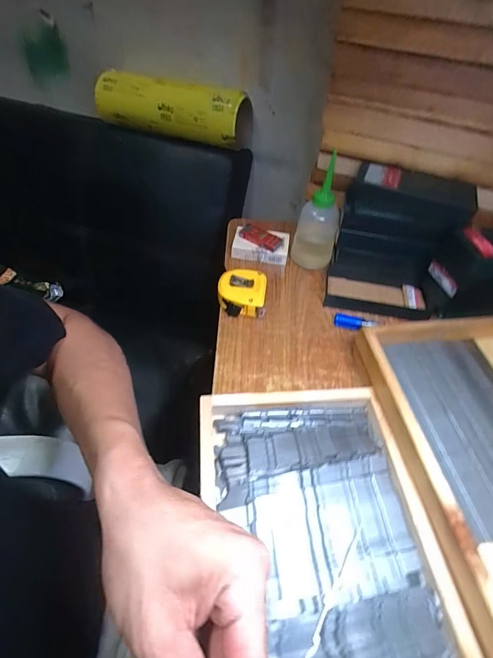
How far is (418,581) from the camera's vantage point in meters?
0.28

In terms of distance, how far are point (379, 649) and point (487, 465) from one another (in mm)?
186

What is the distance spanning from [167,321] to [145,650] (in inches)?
38.92

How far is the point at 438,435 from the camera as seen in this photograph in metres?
0.35

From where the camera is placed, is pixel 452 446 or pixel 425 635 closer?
pixel 425 635

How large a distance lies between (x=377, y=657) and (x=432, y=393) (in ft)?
0.78

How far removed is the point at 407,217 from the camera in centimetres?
45.5

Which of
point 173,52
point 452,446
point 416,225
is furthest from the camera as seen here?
point 173,52

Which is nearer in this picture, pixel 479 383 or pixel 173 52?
pixel 479 383

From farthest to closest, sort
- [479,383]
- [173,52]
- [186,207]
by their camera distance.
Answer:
[186,207]
[173,52]
[479,383]

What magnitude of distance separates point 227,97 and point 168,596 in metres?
0.71

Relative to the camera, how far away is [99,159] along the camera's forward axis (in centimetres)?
88.3

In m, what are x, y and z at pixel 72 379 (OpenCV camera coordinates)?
(-0.150, 0.044, 0.299)

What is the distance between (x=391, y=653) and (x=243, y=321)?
0.36 meters

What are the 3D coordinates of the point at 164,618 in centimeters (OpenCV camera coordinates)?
(-3.9, 13.9, 16.7)

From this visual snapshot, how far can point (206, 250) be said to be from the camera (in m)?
0.86

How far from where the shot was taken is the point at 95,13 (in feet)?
2.16

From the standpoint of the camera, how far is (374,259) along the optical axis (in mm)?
512

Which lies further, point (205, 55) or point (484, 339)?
point (205, 55)

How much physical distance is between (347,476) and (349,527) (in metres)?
0.04

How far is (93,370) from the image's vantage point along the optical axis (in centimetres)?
30.7

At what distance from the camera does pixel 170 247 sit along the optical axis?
2.981ft

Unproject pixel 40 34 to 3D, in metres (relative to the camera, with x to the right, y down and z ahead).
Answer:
(-0.484, -0.691, 0.814)
